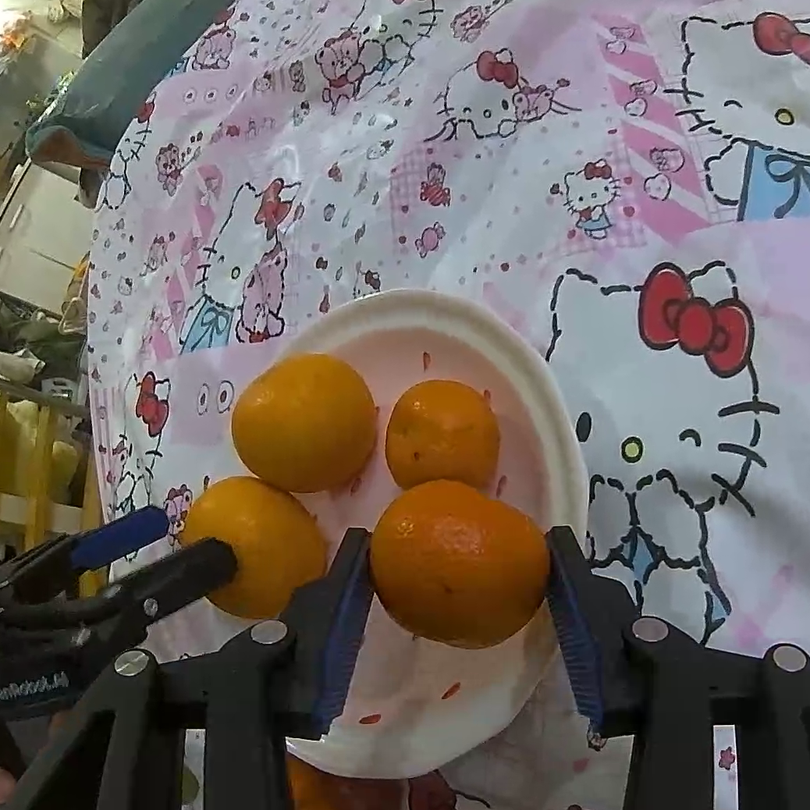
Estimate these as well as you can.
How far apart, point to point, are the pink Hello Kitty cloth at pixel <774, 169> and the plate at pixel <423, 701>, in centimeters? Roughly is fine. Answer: Roughly 23 cm.
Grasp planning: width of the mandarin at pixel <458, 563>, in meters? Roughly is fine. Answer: 0.04 m wide.
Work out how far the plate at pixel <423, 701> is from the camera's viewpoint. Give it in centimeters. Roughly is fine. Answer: Maybe 15 cm.
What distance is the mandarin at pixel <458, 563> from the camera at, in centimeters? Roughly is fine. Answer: Roughly 9 cm.
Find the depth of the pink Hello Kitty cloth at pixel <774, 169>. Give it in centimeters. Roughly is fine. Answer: About 13 cm.
